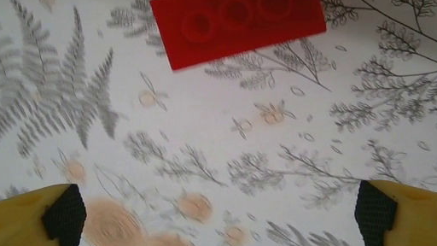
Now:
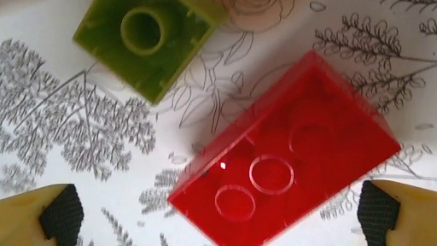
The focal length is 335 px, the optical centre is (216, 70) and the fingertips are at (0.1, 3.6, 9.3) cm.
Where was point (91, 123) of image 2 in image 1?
out of view
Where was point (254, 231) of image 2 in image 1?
[199, 52]
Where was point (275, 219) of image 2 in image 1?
[218, 49]
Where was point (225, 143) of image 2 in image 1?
out of view
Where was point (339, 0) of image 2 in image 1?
out of view
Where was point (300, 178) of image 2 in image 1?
[251, 25]
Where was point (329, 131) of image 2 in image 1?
[289, 0]
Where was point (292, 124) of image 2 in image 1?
out of view
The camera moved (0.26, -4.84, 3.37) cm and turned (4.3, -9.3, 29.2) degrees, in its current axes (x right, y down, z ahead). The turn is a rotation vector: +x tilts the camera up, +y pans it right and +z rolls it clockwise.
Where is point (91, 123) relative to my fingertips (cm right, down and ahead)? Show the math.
Same point in image 1: out of view, so can't triangulate
Depth by eye ≈ 13.3 cm
Right of the camera = (x − centre x) × depth ÷ focal length = (91 − 216) × 13.3 ÷ 335 = -5.0 cm
Down from the camera = (y − centre y) × depth ÷ focal length = (123 − 70) × 13.3 ÷ 335 = 2.1 cm
Offset = (right, down, depth) − fingertips = (-5.0, 2.1, 13.3) − (0.1, 3.6, 9.3) = (-5.1, -1.5, 4.0) cm
Between the fingers? no
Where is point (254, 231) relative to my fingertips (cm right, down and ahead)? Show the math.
Same point in image 1: (199, 52)
Lens distortion: small
Without the rotation = (199, 52) rotated by (-4.3, 9.3, -29.2) degrees = (251, 73)
Shift in y = 73 − 231 = -158 px
Pixels from centre = 73 − 70 = 3 px
Depth = (focal length × move down − pixels from centre × move ahead) ÷ shift = (335 × (-4.84) − 3 × 3.37) ÷ (-158) = (-1621.4 − 10.11) ÷ (-158) = -1631.51 ÷ (-158) = 10.3 cm
Right of the camera = (x − centre x) × depth ÷ focal length = (254 − 216) × 10.3 ÷ 335 = 1.2 cm
Down from the camera = (y − centre y) × depth ÷ focal length = (231 − 70) × 10.3 ÷ 335 = 5.0 cm
Offset = (right, down, depth) − fingertips = (1.2, 5.0, 10.3) − (0.1, 3.6, 9.3) = (1.1, 1.4, 1.0) cm
Between the fingers? maybe
